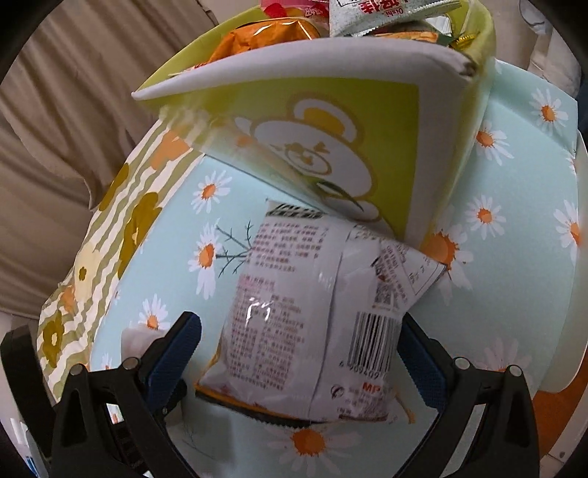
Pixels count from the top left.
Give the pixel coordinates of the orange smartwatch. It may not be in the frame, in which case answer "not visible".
not visible
Camera distance of the surface at (439, 221), in metres?
~0.127 m
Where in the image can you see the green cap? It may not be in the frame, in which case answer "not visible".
not visible
So how far away from us is the surface at (484, 216) in this picture, in metres?
~0.115 m
